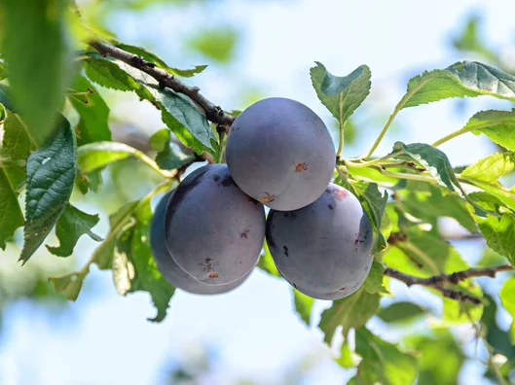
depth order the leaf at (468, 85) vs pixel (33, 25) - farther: the leaf at (468, 85)
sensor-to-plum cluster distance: 399 millimetres
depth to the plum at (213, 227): 396 millimetres
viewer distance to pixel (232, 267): 401 millimetres
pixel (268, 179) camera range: 389 millimetres
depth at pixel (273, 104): 399 millimetres
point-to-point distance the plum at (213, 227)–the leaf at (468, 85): 115 millimetres
